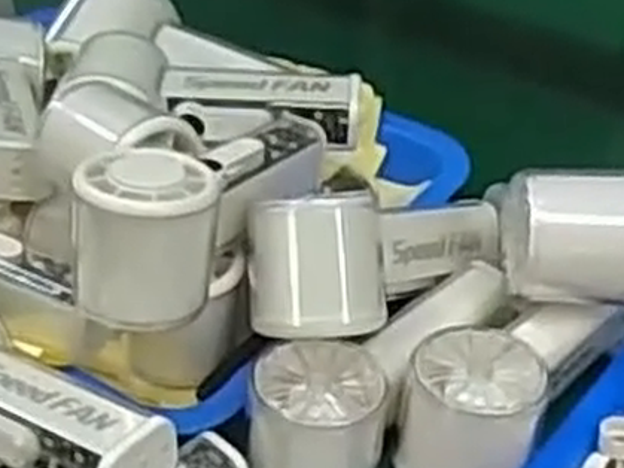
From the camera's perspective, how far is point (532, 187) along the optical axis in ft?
1.580

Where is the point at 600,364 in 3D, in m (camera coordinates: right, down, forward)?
(0.128, 0.058, 0.509)

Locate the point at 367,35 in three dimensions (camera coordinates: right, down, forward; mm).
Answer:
(51, -185, 1080)

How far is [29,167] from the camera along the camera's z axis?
528 millimetres

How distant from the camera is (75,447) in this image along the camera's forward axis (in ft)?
1.356

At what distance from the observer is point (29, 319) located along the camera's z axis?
1.619 feet

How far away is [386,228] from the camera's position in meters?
0.513

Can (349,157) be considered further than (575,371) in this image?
Yes

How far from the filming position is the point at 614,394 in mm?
497

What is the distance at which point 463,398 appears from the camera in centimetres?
44.7

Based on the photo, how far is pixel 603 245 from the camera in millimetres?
473

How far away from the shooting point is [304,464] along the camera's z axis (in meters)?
0.456

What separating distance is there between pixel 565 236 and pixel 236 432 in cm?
15.8

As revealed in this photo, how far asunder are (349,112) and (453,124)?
53.8 centimetres

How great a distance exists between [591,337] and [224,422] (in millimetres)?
171

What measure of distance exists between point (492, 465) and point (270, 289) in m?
0.117

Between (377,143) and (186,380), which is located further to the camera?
(377,143)

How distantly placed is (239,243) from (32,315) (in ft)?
0.320

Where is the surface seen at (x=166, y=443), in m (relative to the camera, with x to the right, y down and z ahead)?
(-0.055, 0.079, 0.423)

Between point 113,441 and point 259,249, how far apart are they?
11.3 centimetres
